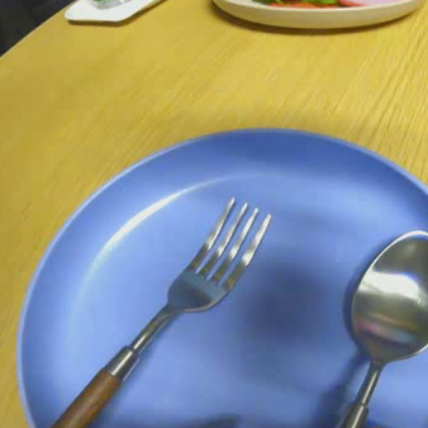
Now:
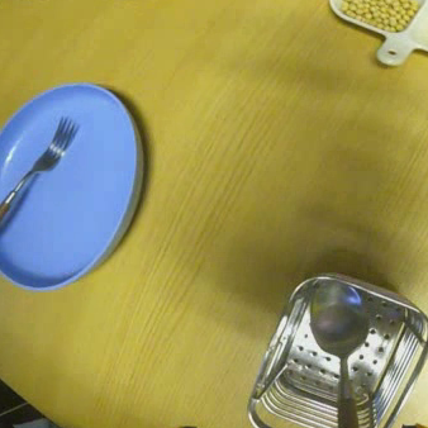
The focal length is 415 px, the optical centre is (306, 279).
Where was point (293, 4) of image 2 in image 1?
out of view
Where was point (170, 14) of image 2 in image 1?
[382, 63]
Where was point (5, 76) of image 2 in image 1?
[66, 122]
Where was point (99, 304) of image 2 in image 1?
out of view
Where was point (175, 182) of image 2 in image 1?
out of view
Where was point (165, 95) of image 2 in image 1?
out of view
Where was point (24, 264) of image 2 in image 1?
out of view
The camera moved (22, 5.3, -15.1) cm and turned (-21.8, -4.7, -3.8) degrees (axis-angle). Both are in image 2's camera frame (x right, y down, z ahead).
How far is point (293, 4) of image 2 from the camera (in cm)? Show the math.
In image 1: out of view, so can't triangulate
Depth ≈ 29.9 cm
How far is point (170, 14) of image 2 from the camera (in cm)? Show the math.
In image 1: (382, 63)
Lens distortion: too large to triangulate
Depth ≈ 31.6 cm
